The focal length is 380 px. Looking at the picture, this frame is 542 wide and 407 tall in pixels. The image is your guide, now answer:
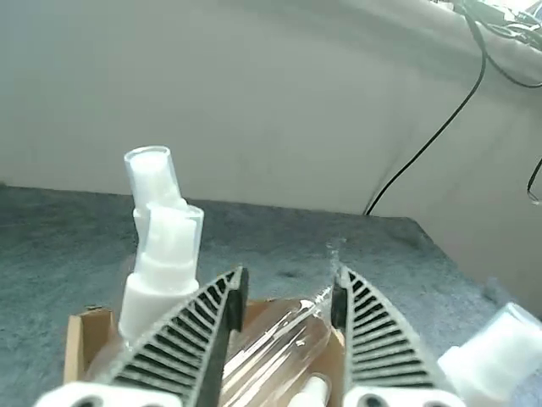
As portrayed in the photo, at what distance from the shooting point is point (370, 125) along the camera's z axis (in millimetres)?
470

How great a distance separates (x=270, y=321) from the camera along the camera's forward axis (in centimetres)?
25.9

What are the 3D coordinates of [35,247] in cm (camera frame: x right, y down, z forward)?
(-19.1, 3.4, 29.8)

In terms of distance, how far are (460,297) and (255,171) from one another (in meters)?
0.27

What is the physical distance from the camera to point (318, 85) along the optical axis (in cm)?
41.8

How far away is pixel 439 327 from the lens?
359 millimetres

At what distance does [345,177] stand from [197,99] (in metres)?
0.22

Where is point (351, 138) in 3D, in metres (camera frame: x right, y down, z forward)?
(0.086, -0.080, 0.470)

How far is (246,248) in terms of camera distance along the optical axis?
381 millimetres

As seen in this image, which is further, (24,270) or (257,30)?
(257,30)

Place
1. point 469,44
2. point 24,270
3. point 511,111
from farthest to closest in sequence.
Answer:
point 511,111, point 469,44, point 24,270

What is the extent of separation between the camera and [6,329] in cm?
23.0

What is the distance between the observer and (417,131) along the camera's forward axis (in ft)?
1.64

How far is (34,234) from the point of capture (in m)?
0.31

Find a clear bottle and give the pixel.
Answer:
(280, 344)

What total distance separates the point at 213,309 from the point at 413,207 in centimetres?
51.6

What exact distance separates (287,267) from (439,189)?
0.32 m

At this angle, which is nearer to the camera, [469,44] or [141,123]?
[141,123]
